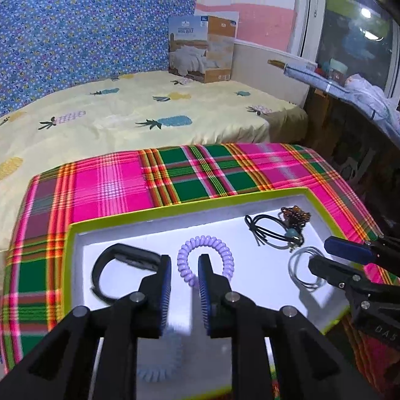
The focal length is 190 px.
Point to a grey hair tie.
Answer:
(304, 268)

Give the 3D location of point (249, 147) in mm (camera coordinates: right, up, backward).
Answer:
(92, 98, -334)

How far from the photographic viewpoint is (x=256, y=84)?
1.145 meters

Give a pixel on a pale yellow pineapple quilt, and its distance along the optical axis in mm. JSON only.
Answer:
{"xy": [94, 123], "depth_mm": 510}

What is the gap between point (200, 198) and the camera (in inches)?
8.93

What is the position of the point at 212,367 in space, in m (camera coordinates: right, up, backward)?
(0.013, -0.124, -0.101)

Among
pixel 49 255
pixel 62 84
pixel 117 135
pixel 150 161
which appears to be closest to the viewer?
pixel 49 255

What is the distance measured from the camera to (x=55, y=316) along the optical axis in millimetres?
101

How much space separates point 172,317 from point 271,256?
0.376ft

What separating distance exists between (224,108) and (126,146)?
48.9cm

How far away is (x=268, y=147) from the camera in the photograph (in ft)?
1.137

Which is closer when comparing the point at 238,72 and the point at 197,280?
the point at 197,280

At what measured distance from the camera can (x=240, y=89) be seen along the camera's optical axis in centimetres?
111.9

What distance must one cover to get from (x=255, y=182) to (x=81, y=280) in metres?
0.246

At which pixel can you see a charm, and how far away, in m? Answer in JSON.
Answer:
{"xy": [272, 229], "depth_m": 0.206}

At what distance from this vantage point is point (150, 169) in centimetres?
24.7

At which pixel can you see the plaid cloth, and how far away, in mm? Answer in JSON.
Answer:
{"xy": [131, 185], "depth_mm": 223}

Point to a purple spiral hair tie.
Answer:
(206, 246)

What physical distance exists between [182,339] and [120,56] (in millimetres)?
1429

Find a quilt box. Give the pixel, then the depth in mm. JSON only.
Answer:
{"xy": [201, 49], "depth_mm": 947}

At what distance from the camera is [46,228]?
0.515 feet

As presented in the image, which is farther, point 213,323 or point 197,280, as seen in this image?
point 197,280

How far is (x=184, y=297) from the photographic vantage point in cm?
14.0
